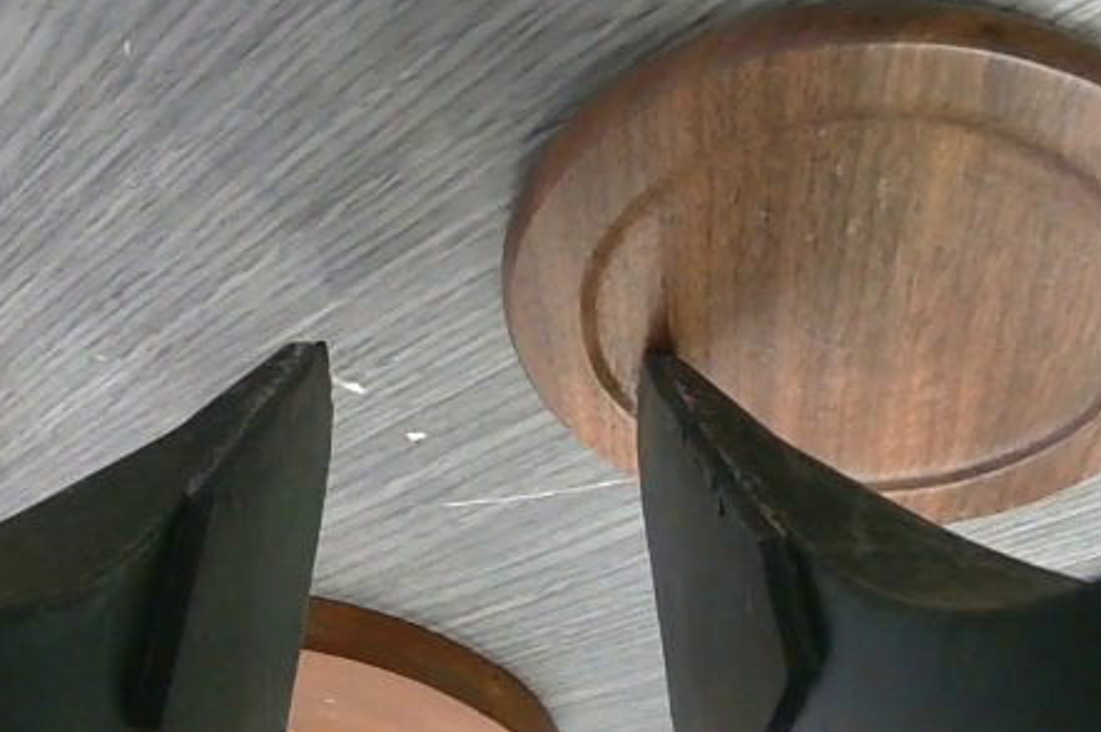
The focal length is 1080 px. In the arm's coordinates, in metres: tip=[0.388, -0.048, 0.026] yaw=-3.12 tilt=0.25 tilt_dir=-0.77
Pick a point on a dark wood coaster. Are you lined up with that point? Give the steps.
Dark wood coaster: pixel (915, 242)
Where the gripper would land: (492, 317)
Error right in the image ~ 0.052 m
Error up in the image ~ 0.028 m
Image right, in the arm's axes = (cos(yaw), sin(yaw)) = (cos(-3.12), sin(-3.12)) = (-1.000, -0.022)
Image up, in the arm's axes = (-sin(yaw), cos(yaw)) = (0.022, -1.000)
Move = error right * image right + error up * image up = 0.052 * (-1.000, -0.022) + 0.028 * (0.022, -1.000) = (-0.051, -0.029) m
Target = tip + move = (0.388, -0.048) + (-0.051, -0.029) = (0.337, -0.077) m
Length of the move = sqrt((-0.051)**2 + (-0.029)**2) = 0.059 m
Lined up (within 0.02 m)? 0.059 >= 0.02, so no
